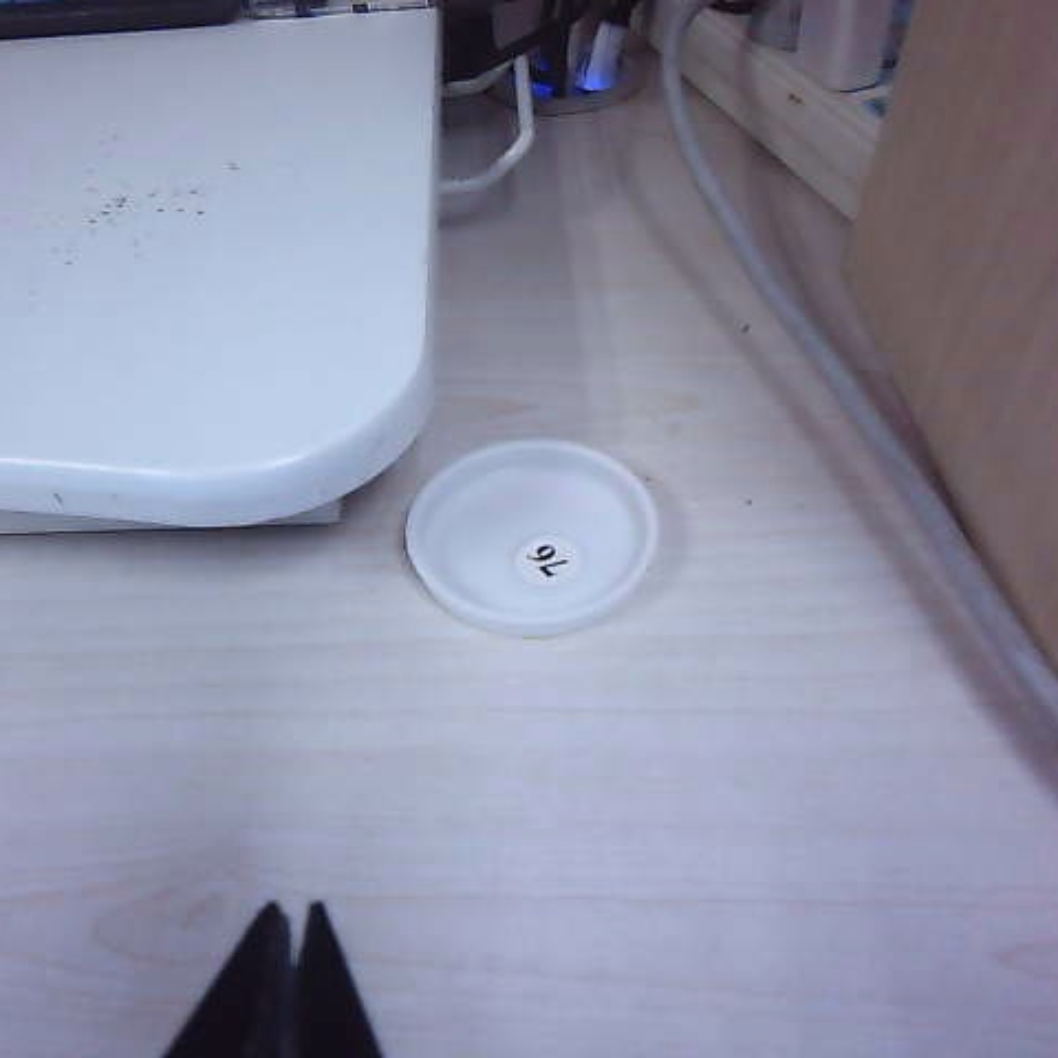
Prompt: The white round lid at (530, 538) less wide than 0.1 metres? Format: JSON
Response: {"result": true}

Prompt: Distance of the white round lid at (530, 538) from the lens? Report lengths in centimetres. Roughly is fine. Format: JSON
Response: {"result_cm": 28}

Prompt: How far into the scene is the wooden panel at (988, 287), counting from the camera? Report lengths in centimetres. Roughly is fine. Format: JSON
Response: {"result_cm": 25}

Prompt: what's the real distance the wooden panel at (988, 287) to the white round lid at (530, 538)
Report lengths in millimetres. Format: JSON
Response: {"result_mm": 130}

